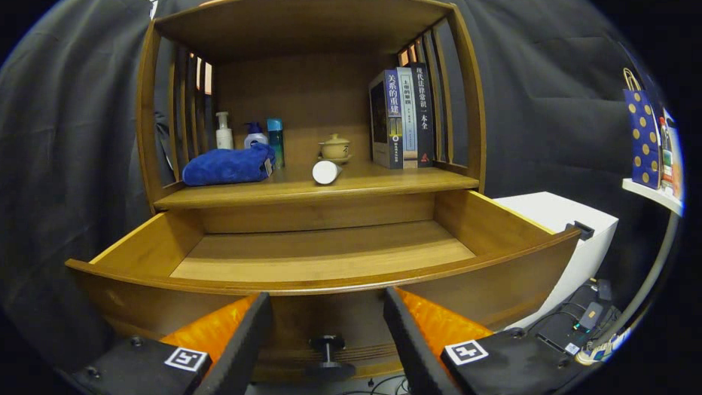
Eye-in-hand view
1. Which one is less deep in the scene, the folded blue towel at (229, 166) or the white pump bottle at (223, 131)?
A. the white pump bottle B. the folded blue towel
B
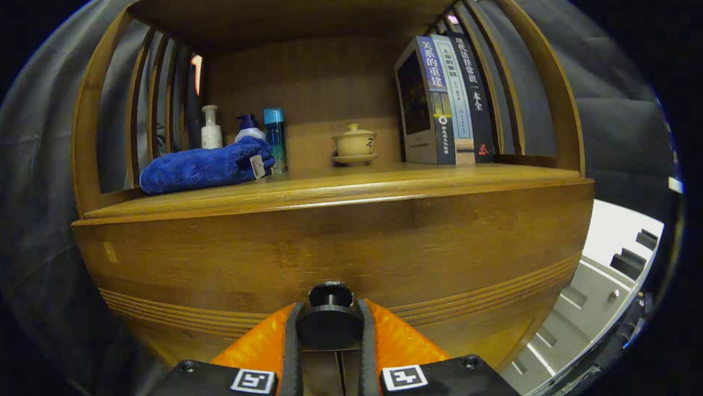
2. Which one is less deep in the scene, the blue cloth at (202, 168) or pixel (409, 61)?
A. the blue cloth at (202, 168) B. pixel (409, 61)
A
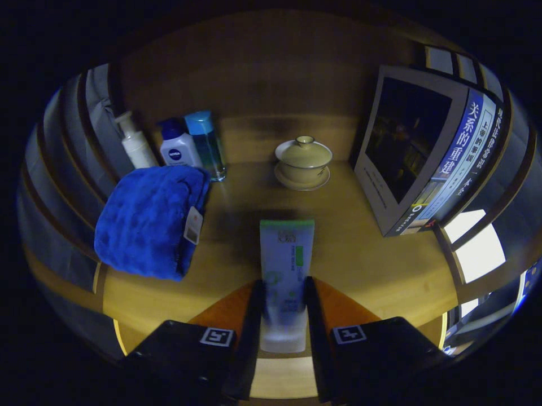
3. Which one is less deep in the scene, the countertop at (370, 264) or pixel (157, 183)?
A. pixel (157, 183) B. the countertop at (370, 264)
B
